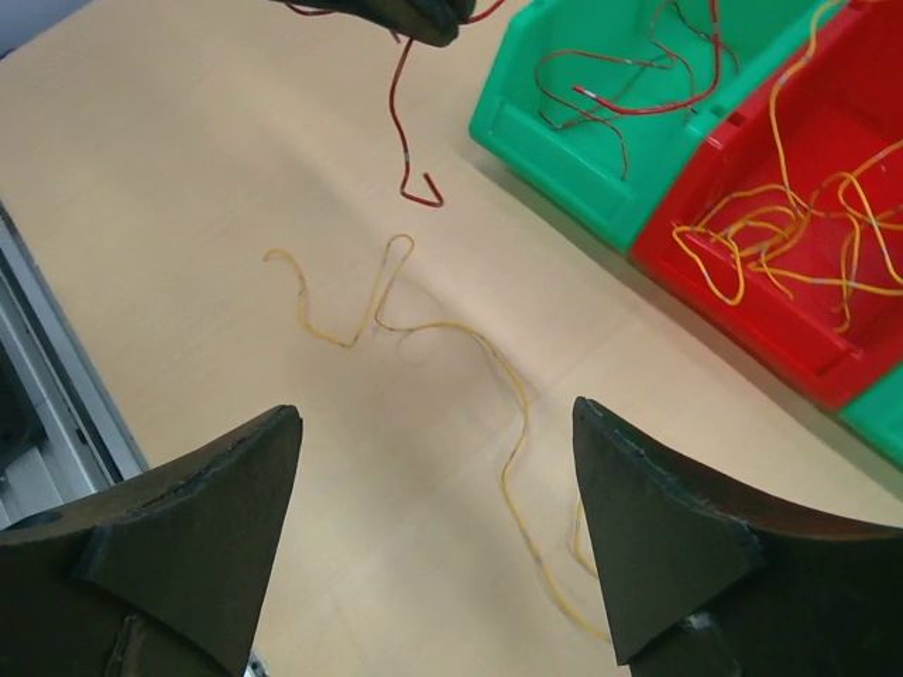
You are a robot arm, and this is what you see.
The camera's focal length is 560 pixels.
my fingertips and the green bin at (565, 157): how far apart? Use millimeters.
198 mm
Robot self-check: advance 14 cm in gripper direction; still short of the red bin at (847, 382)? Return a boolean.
false
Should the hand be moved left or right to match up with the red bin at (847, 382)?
right
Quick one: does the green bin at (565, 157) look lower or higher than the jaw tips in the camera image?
higher
